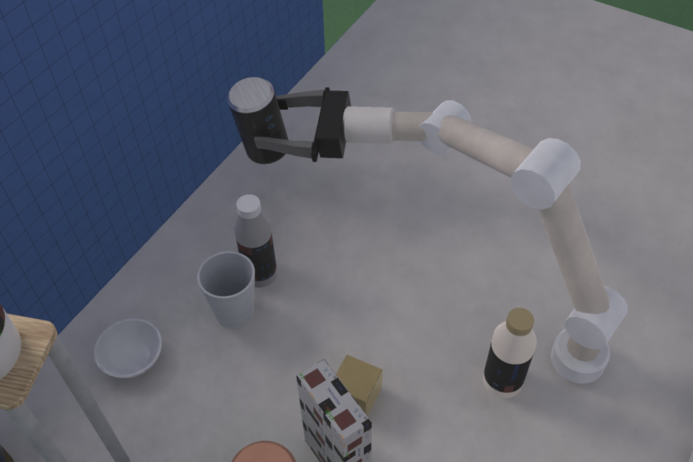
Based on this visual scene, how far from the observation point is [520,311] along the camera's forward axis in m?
0.90

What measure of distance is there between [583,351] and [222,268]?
0.47 meters

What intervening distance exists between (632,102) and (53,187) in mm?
985

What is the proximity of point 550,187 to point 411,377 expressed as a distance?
0.34m

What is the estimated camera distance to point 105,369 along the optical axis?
1005mm

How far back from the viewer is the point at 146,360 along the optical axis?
1.03 meters

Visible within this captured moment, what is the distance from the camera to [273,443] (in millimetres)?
847

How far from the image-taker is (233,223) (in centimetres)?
117.8

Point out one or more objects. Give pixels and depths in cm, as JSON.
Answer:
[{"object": "bowl", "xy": [128, 348], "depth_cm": 104.3}, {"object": "can", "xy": [256, 117], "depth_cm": 108.2}]

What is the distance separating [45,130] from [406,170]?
0.58 m

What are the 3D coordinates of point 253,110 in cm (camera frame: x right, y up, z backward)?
(-12.7, 16.3, -107.2)

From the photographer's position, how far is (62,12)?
119.8 centimetres

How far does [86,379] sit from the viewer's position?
102.0cm

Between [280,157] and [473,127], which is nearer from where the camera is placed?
[473,127]

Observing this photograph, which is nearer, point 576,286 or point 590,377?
point 576,286

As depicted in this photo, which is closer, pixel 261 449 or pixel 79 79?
pixel 261 449

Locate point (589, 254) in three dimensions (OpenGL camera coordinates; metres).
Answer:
(0.270, -0.026, -0.879)

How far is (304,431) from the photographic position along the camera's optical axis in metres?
0.94
